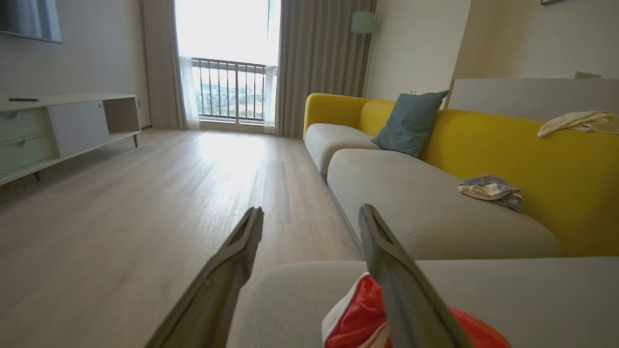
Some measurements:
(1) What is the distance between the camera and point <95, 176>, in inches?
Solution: It's 63.0 inches away.
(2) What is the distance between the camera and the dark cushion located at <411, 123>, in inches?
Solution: It's 58.5 inches away.
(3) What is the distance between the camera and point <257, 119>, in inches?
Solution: It's 136.3 inches away.
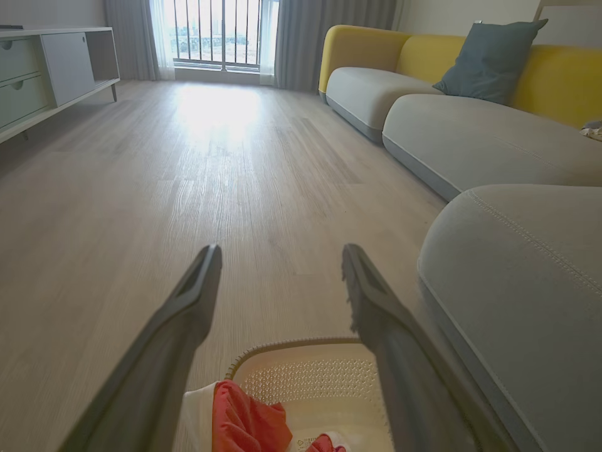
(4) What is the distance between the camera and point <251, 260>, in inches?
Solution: It's 34.6 inches away.
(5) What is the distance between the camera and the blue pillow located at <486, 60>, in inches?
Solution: It's 61.6 inches away.
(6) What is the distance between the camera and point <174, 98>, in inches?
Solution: It's 93.6 inches away.
